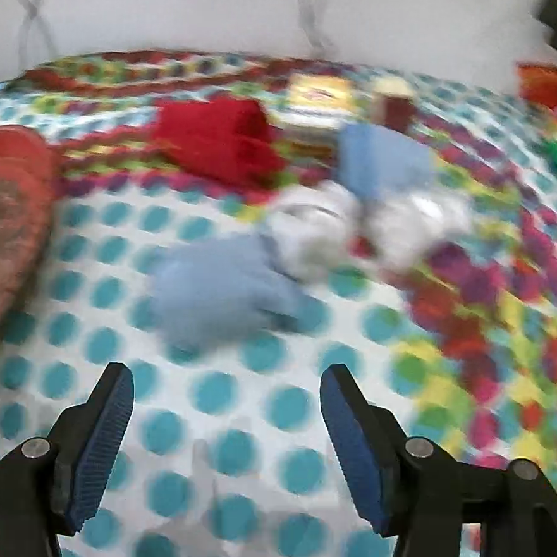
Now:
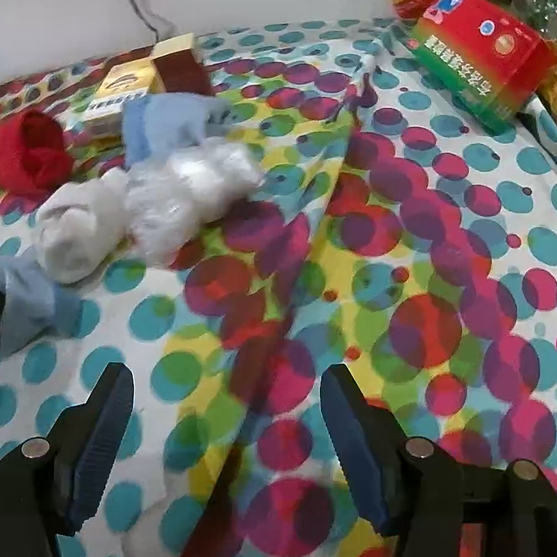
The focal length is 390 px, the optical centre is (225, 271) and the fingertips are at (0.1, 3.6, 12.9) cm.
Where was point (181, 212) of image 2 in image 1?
[418, 243]
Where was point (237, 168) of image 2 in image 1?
[456, 215]
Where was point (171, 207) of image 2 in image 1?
[412, 237]
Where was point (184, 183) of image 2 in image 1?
[424, 220]
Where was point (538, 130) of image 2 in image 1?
out of view
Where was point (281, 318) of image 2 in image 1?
[487, 338]
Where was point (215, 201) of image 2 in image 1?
[439, 239]
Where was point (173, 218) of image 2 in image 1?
[412, 246]
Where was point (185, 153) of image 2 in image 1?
[423, 194]
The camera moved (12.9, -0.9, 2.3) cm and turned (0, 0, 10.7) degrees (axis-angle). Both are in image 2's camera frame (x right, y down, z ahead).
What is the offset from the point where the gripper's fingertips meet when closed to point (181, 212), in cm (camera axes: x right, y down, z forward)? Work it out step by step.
Same point in image 1: (418, 243)
Lens distortion: too large to triangulate
Depth by eye ≈ 18.3 cm
Right of the camera = (x − centre x) × depth / focal length = (181 − 225) × 18.3 / 390 = -2.1 cm
Down from the camera = (y − centre y) × depth / focal length = (212 − 271) × 18.3 / 390 = -2.8 cm
Offset = (right, down, depth) − fingertips = (-2.1, -2.8, 18.3) − (0.1, 3.6, 12.9) = (-2.2, -6.4, 5.4) cm
Between the fingers? no
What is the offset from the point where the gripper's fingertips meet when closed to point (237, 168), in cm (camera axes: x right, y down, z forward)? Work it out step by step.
Same point in image 1: (456, 215)
Lens distortion: too large to triangulate
Depth by eye ≈ 18.2 cm
Right of the camera = (x − centre x) × depth / focal length = (237 − 225) × 18.2 / 390 = 0.6 cm
Down from the camera = (y − centre y) × depth / focal length = (168 − 271) × 18.2 / 390 = -4.8 cm
Offset = (right, down, depth) − fingertips = (0.6, -4.8, 18.2) − (0.1, 3.6, 12.9) = (0.5, -8.4, 5.3) cm
Between the fingers? no
